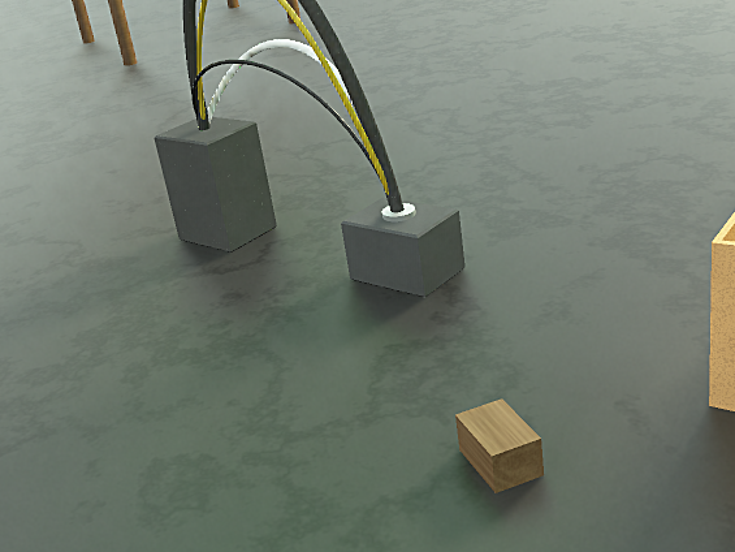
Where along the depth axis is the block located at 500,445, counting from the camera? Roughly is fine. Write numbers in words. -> fifty-eight centimetres
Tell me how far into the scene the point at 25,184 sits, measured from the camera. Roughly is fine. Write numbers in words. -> one hundred twenty-nine centimetres
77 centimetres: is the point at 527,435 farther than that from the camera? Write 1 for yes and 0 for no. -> 0
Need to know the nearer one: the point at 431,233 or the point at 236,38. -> the point at 431,233
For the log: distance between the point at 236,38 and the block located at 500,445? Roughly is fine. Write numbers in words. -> one hundred sixty centimetres
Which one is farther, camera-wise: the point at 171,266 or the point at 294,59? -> the point at 294,59
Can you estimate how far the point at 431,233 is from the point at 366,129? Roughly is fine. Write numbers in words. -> eleven centimetres
